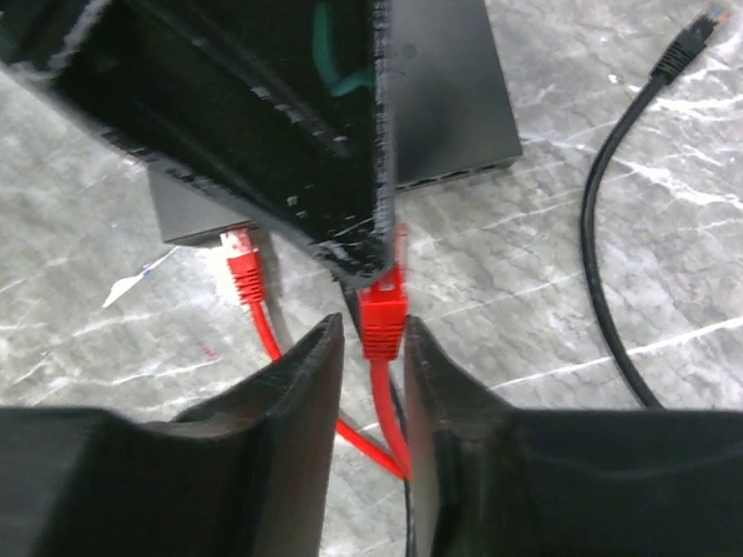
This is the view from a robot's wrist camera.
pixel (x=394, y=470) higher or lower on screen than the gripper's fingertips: lower
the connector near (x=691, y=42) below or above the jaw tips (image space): above
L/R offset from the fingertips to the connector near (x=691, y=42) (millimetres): right 140
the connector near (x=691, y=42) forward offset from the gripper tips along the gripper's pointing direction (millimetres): 137
